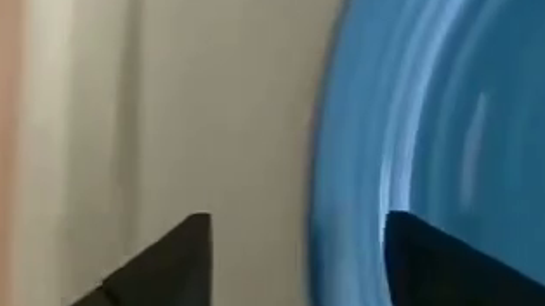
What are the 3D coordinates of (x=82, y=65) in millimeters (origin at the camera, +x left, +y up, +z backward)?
(42, 19, -123)

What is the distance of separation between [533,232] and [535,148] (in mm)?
19

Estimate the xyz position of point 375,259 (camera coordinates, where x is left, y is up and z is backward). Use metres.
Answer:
(-0.022, -0.023, -0.122)

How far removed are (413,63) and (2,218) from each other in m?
0.097

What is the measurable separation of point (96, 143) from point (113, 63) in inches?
0.72

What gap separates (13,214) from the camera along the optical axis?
12.4cm

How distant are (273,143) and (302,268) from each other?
2.8 cm

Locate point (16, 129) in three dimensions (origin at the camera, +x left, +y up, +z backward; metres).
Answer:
(0.058, 0.005, -0.125)

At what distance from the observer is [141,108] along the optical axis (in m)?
0.125

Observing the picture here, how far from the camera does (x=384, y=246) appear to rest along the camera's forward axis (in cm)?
11.1

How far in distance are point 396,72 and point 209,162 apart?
0.046 m

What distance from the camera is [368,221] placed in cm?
12.3

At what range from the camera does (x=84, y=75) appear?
0.123m

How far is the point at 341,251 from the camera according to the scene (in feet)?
0.399

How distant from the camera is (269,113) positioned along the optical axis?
4.92 inches

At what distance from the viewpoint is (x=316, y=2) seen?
0.127 m

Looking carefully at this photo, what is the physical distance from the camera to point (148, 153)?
0.125 metres
